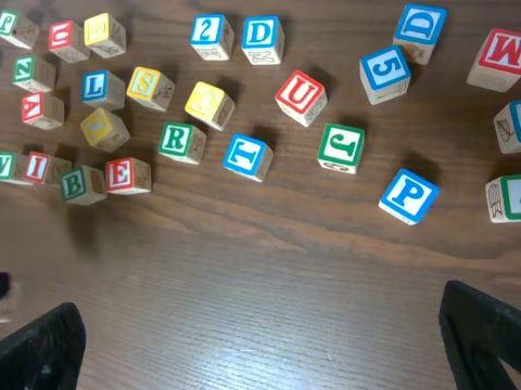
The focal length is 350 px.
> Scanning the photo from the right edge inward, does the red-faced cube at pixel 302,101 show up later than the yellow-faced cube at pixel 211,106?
no
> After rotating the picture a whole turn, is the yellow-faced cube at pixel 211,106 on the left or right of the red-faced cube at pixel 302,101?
left
